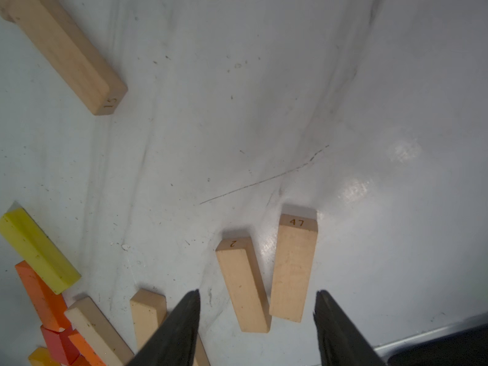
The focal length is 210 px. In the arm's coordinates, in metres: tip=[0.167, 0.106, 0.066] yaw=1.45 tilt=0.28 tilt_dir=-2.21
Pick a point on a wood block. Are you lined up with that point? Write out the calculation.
Wood block: pixel (235, 252)
Where the gripper would land: (275, 245)
Error right in the image ≈ -0.028 m
Error up in the image ≈ -0.010 m
Image right, in the arm's axes = (cos(yaw), sin(yaw)) = (cos(1.45), sin(1.45)) = (0.121, 0.993)
Image up, in the arm's axes = (-sin(yaw), cos(yaw)) = (-0.993, 0.121)
Move = error right × image right + error up × image up = -0.028 × (0.121, 0.993) + (-0.010) × (-0.993, 0.121) = (0.007, -0.029) m
New position = tip + move = (0.167, 0.106) + (0.007, -0.029) = (0.174, 0.077) m
Distance to move = √(0.007² + (-0.029)²) = 0.030 m
Lined up (within 0.02 m)? 0.030 ≥ 0.02, so no
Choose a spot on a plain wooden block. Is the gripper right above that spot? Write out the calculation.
Plain wooden block: pixel (86, 317)
Where the gripper would land: (275, 245)
Error right in the image ≈ -0.202 m
Error up in the image ≈ -0.121 m
Image right, in the arm's axes = (cos(yaw), sin(yaw)) = (cos(1.45), sin(1.45)) = (0.121, 0.993)
Image up, in the arm's axes = (-sin(yaw), cos(yaw)) = (-0.993, 0.121)
Move = error right × image right + error up × image up = -0.202 × (0.121, 0.993) + (-0.121) × (-0.993, 0.121) = (0.096, -0.215) m
New position = tip + move = (0.167, 0.106) + (0.096, -0.215) = (0.263, -0.109) m
Distance to move = √(0.096² + (-0.215)²) = 0.235 m
Lined up (within 0.02 m)? 0.235 ≥ 0.02, so no
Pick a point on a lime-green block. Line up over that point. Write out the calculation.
Lime-green block: pixel (17, 225)
Where the gripper would land: (275, 245)
Error right in the image ≈ -0.252 m
Error up in the image ≈ -0.024 m, after correcting for the viewing angle (in raw pixels, the point is above the landing spot)
Image right, in the arm's axes = (cos(yaw), sin(yaw)) = (cos(1.45), sin(1.45)) = (0.121, 0.993)
Image up, in the arm's axes = (-sin(yaw), cos(yaw)) = (-0.993, 0.121)
Move = error right × image right + error up × image up = -0.252 × (0.121, 0.993) + (-0.024) × (-0.993, 0.121) = (-0.007, -0.253) m
New position = tip + move = (0.167, 0.106) + (-0.007, -0.253) = (0.160, -0.147) m
Distance to move = √((-0.007)² + (-0.253)²) = 0.253 m
Lined up to begin with (within 0.02 m)? 0.253 ≥ 0.02, so no
